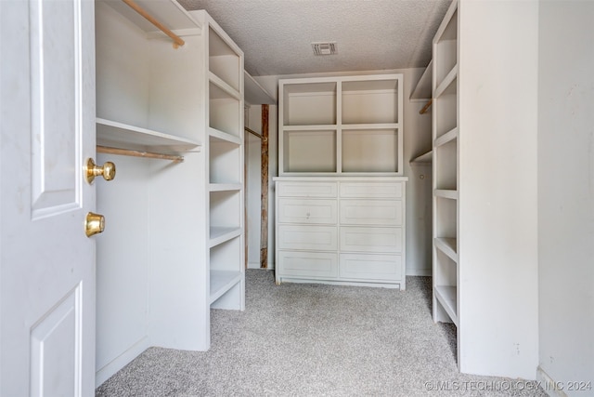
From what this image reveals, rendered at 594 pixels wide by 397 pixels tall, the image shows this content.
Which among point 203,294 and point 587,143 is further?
point 203,294

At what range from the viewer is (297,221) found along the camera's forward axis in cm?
300

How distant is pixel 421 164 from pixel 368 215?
3.13 ft

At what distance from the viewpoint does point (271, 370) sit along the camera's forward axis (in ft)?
5.29

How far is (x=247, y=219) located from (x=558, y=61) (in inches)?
118

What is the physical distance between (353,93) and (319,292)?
2.08m

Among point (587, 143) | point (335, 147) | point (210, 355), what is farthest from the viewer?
point (335, 147)

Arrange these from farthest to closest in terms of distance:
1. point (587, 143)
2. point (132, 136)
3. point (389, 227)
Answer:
point (389, 227), point (132, 136), point (587, 143)

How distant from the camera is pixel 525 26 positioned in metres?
1.51

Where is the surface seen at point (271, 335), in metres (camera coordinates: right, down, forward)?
(-0.16, 0.86, 2.00)

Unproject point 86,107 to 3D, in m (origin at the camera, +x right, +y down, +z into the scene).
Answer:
(-0.48, -0.21, 0.72)

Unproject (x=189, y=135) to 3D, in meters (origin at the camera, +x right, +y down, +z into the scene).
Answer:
(-0.61, -0.36, 1.81)

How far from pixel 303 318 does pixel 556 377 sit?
1387 millimetres

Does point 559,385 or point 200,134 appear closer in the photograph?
point 559,385

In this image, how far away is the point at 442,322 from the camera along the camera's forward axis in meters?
2.17

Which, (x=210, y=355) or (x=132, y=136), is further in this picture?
(x=210, y=355)

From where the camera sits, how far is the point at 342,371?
1602mm

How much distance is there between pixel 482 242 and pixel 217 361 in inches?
59.4

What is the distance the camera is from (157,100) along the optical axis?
185 centimetres

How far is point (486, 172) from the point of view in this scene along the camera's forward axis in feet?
5.11

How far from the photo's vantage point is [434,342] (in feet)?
6.22

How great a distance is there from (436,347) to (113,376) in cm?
175

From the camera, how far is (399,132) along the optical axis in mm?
2963
